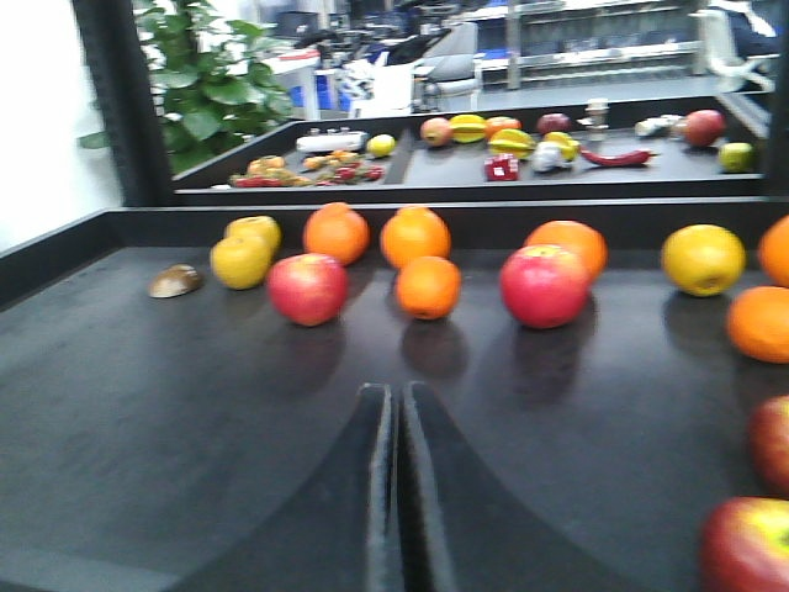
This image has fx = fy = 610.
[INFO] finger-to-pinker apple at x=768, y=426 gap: 39.1 centimeters.
